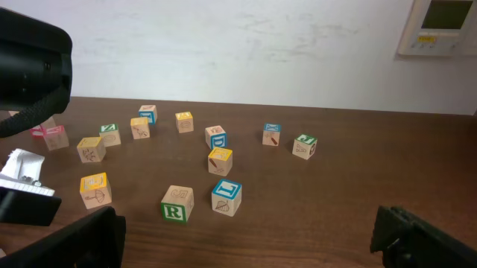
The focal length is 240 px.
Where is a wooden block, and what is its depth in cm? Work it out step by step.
Pixel: (177, 200)
Opposite edges: (174, 221), (179, 186)
Apparent span = sqrt((179 - 174)**2 + (221 - 186)**2) = 35 px
Real span ~ 4.2 cm
Distance from the camera = focal length * real span / apparent span = 240 * 4.2 / 35 = 28.8 cm
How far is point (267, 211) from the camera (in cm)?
31.7
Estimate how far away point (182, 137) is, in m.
0.48
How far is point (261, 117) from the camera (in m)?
0.56
